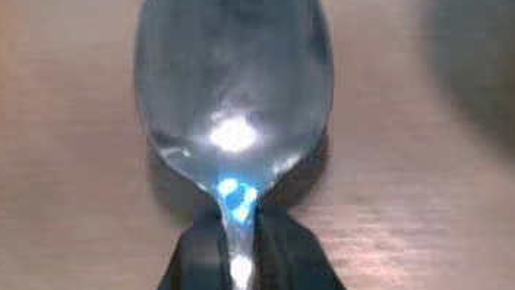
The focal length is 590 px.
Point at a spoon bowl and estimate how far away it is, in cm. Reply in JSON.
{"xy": [237, 43], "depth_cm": 11.4}
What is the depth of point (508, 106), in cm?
11.5
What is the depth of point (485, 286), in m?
0.097
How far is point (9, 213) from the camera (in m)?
0.122
